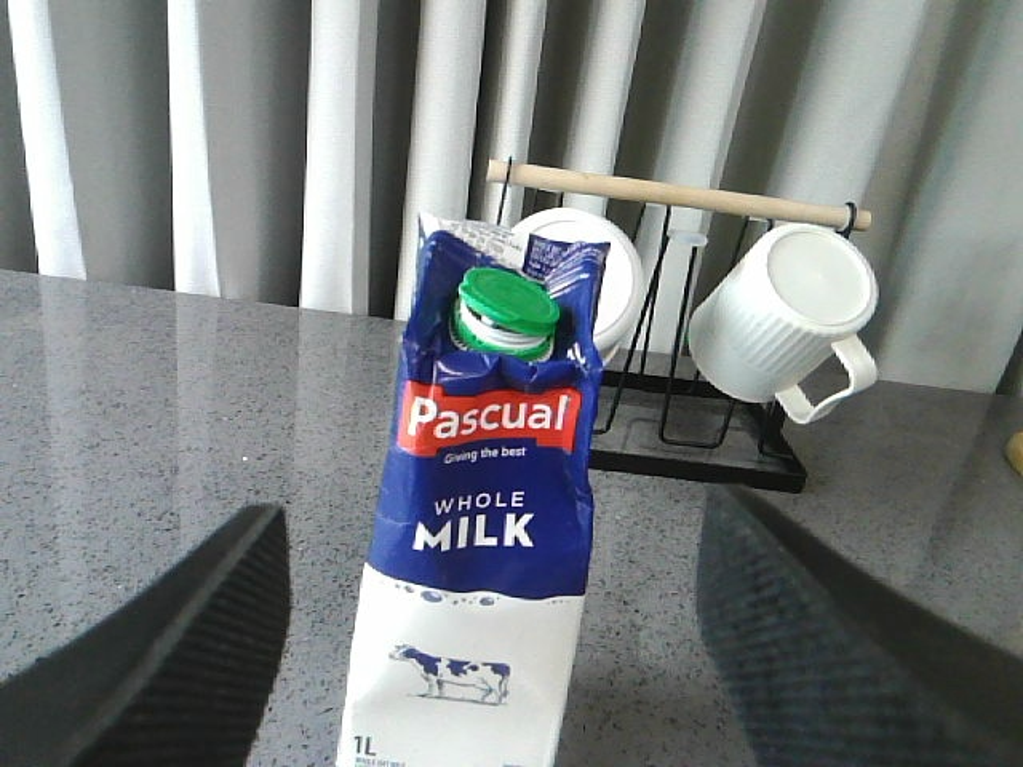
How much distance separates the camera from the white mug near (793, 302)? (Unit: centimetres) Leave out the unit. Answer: 44.0
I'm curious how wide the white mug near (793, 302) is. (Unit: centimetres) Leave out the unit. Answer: 9.8
